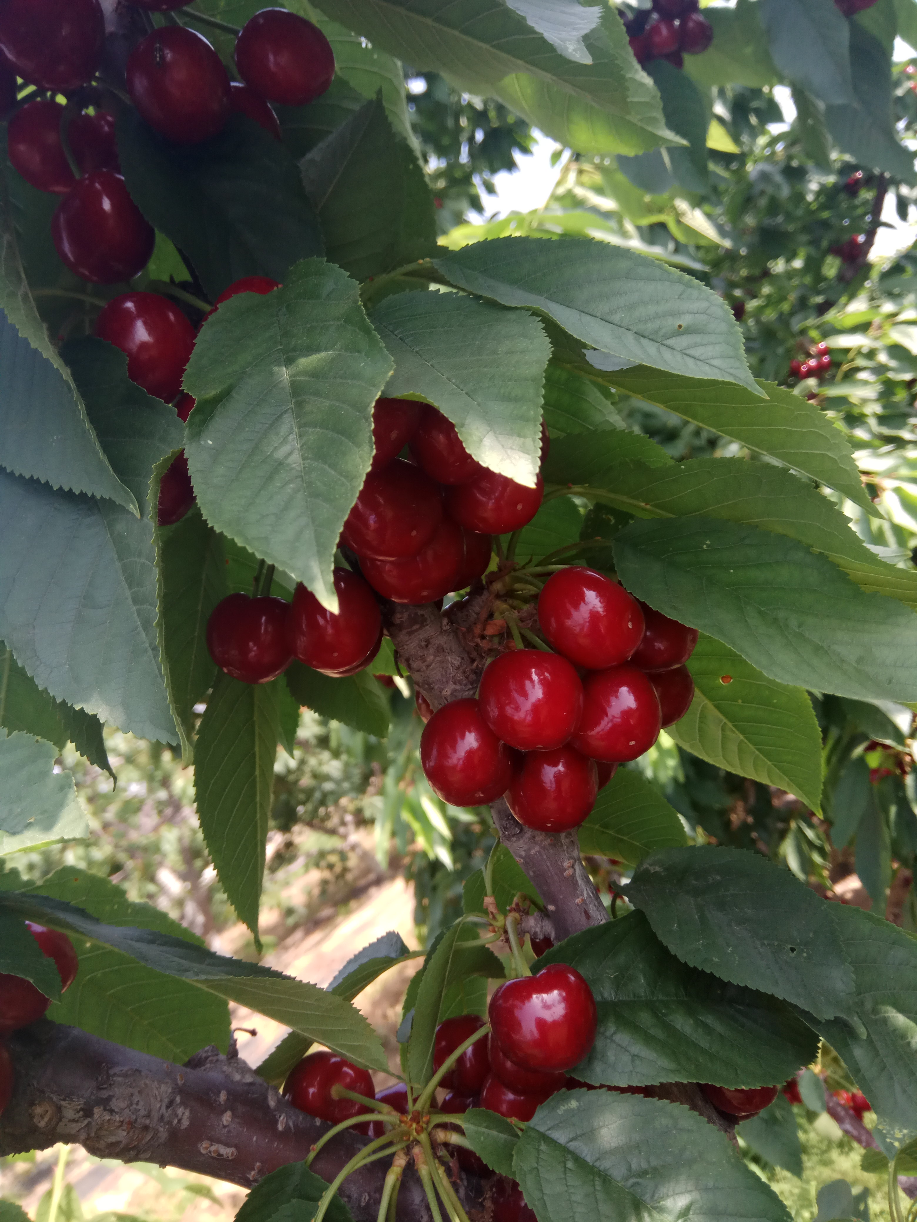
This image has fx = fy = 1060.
Edge to edge, the dark red cherry @ (179, 85) spans 2.4 centimeters.
The object referred to as the cluster of cherries @ (562, 705) is roughly 7.0 centimeters long.
